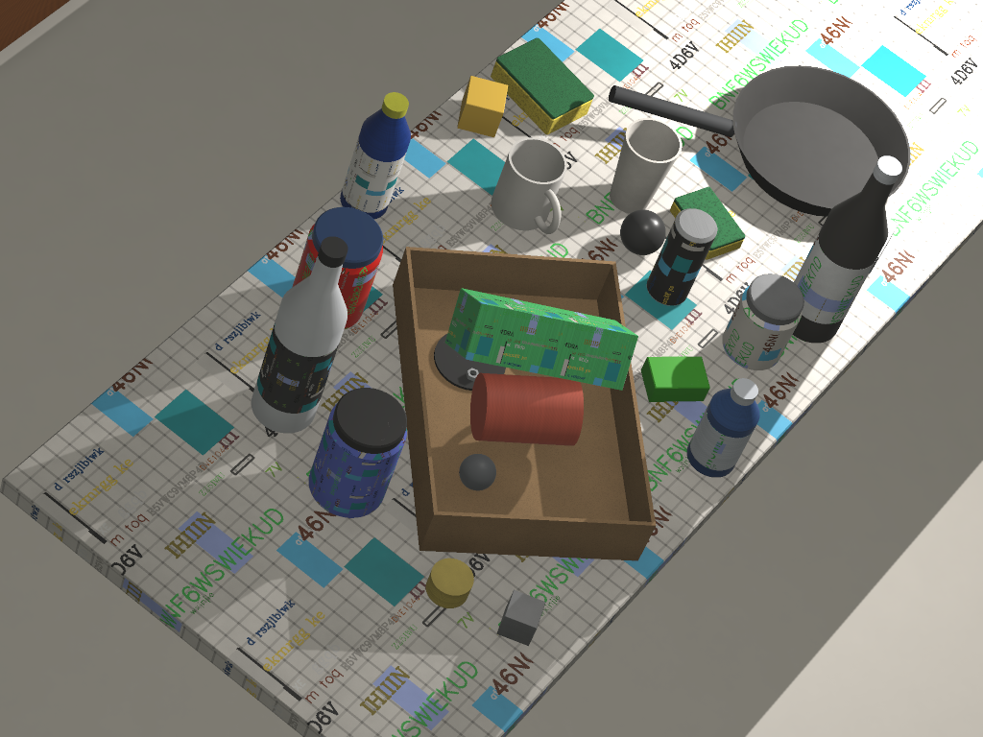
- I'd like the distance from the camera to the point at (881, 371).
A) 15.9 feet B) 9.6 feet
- A
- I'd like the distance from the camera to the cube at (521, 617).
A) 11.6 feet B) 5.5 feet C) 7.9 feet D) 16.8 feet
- A
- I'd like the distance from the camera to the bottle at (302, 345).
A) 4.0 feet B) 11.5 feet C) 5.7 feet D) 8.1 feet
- B
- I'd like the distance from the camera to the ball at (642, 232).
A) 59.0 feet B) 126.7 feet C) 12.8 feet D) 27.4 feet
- C
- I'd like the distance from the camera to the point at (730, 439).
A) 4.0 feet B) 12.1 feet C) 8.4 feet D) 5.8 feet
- B
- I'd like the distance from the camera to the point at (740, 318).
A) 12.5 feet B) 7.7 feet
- A
